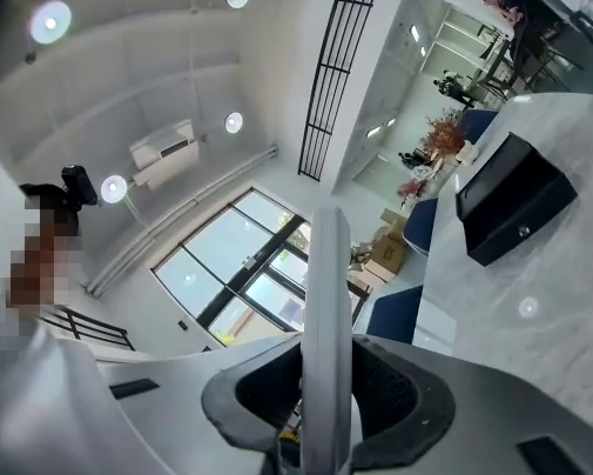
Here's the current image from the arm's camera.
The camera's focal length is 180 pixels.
1. How much deeper does the spot at <383, 243> sit in the image than the remote @ <329, 318>?
3.04 metres
2. How far off is the remote @ <329, 318> from the spot at <383, 243>?
3.46 metres
3. Could you estimate how far the spot at <456, 267> is from the camera?
0.36 metres
4. Depth to the spot at <303, 286>, please.
3.64 metres
5. The spot at <363, 301> vs the spot at <300, 152>, which is nearer the lens?
the spot at <363, 301>
